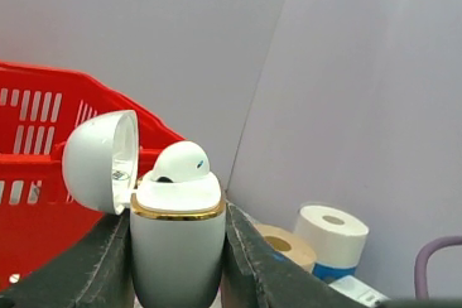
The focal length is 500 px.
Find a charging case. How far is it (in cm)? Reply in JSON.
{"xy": [177, 220], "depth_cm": 10.6}
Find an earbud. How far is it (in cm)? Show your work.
Location: (183, 162)
Edges: (157, 161), (207, 161)
Apparent size = 207 - 157 = 50 px
Actual size ≈ 1.4 cm
Distance = focal length * actual size / apparent size = 500 * 1.4 / 50 = 14.0 cm
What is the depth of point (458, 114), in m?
0.748
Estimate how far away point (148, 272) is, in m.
0.113
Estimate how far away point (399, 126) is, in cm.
81.6
